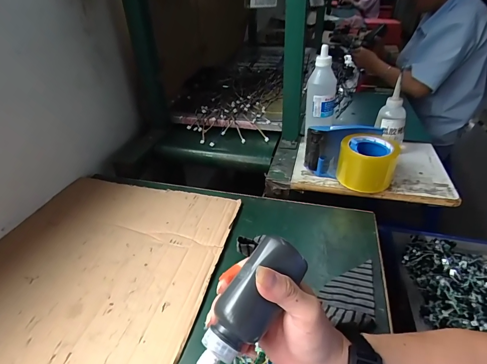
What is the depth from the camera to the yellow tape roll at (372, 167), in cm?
57.3
